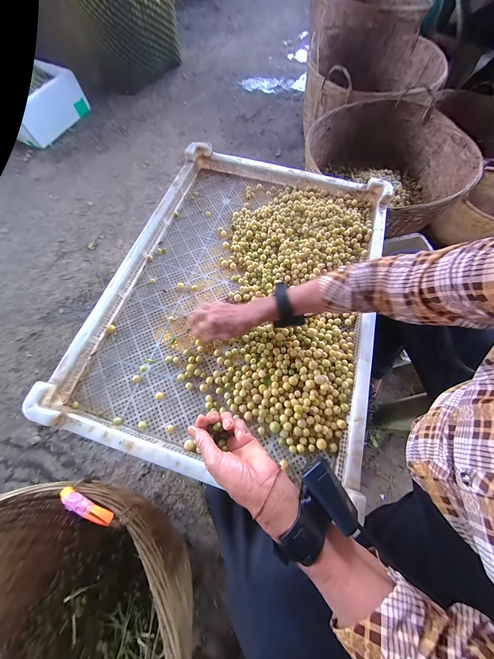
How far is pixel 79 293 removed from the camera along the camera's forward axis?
3.091 ft

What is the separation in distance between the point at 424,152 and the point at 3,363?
2.011 m

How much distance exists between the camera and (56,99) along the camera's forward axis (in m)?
1.274

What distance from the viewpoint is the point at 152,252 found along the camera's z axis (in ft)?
1.892

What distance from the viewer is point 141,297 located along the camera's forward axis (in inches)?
20.94

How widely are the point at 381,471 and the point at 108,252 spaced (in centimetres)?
139.0

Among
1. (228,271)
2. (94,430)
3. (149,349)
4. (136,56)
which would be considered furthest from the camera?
(136,56)

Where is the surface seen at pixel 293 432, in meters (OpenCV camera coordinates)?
(0.086, 0.191, 0.404)

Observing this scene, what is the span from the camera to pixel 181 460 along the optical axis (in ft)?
1.220

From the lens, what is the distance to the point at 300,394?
0.423 meters

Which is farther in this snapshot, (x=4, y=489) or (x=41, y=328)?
(x=41, y=328)

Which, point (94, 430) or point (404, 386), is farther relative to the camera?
point (404, 386)

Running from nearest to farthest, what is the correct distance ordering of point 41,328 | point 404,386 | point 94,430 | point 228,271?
1. point 94,430
2. point 228,271
3. point 404,386
4. point 41,328

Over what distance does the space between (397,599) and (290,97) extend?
8.128 feet

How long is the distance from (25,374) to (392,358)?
4.076ft

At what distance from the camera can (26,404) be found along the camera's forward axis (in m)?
0.386

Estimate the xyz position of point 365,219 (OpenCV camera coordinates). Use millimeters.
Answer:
(341, -317, 626)

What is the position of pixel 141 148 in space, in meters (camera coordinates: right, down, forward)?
(-0.635, -1.090, 1.310)

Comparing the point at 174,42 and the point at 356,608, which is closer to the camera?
the point at 356,608

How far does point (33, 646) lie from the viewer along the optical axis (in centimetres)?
53.9

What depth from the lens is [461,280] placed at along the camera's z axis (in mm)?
231

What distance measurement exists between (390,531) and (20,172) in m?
2.133

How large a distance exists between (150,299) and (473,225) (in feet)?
4.467
